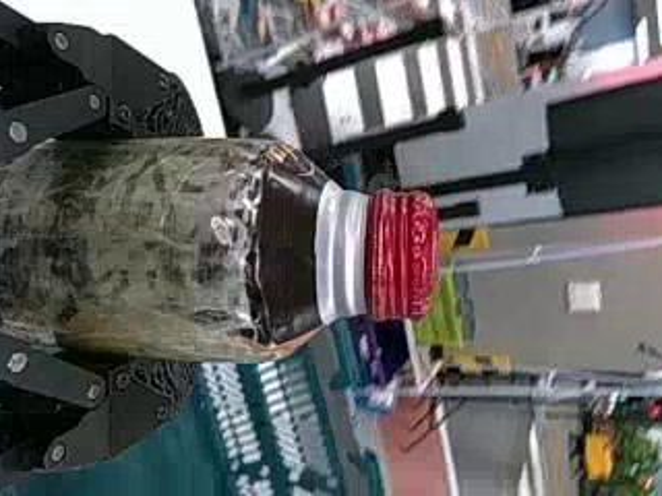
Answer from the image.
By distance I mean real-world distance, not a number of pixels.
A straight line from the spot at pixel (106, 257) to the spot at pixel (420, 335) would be 197.3 cm long.
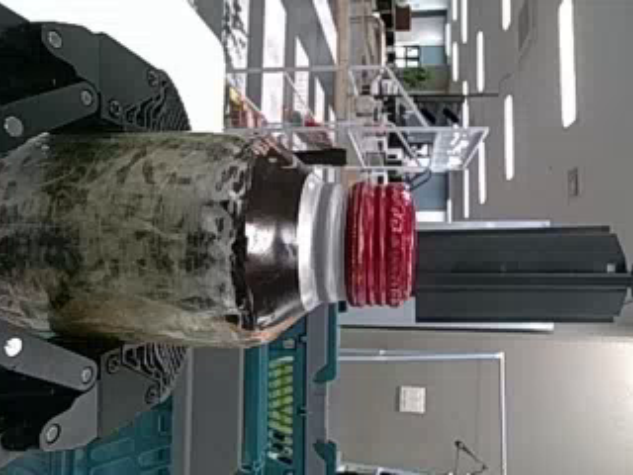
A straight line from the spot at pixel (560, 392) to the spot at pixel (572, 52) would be 358.7 cm long.
